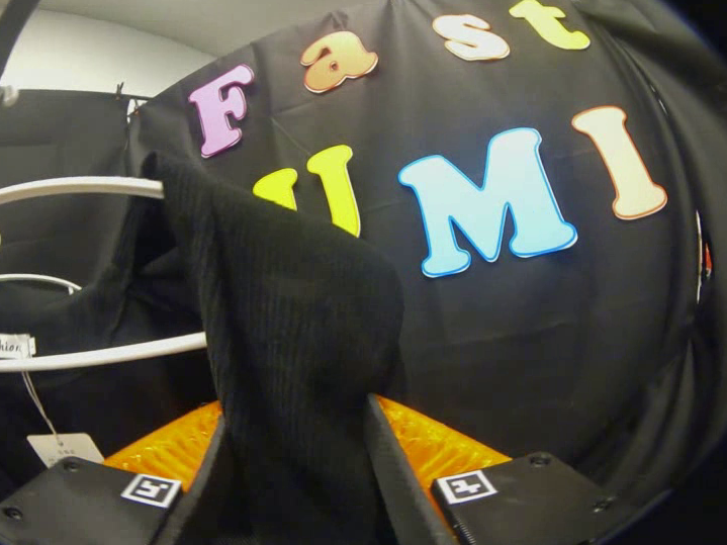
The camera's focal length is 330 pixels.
Question: Give me the range from the camera to the spot at pixel (197, 486). A rough figure will do.
Answer: Approx. 0.06 m.

Question: Judging by depth only, is the spot at pixel (351, 204) nearer to the viewer than the spot at pixel (180, 212)? Write 1 for yes and 0 for no.
Answer: 0

Question: distance from the spot at pixel (320, 347) to the spot at pixel (351, 204)? A rough figure will do.
Answer: Approx. 0.68 m.

Question: Is the spot at pixel (385, 458) nearer the camera than the spot at pixel (104, 212), or is it the reverse?
Answer: The spot at pixel (385, 458).

Question: The spot at pixel (320, 347) is less than 0.09 m from camera, true? Write 1 for yes and 0 for no.
Answer: 0

